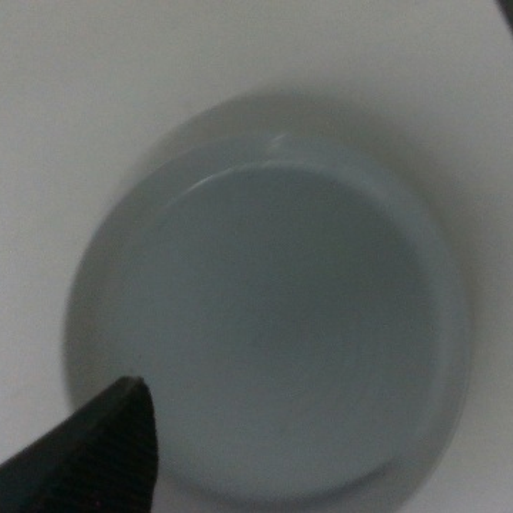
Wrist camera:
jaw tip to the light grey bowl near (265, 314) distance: 18 centimeters.
